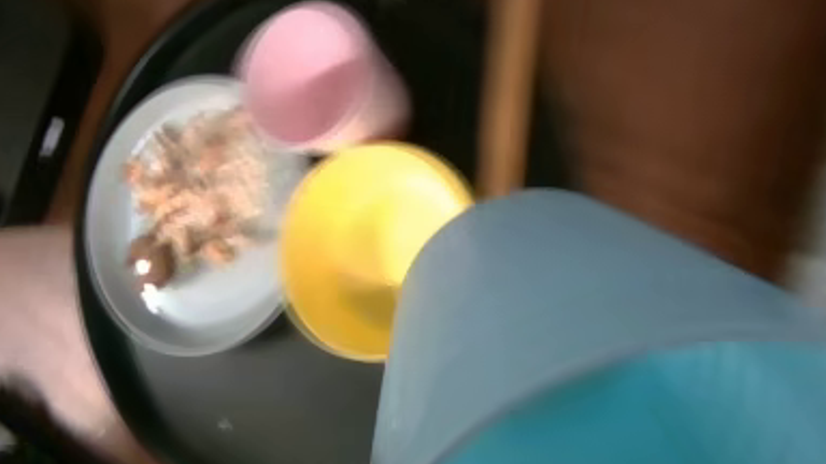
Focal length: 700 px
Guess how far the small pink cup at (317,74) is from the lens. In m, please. Estimated at 0.381 meters.
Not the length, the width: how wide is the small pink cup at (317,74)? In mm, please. Maybe 79 millimeters.
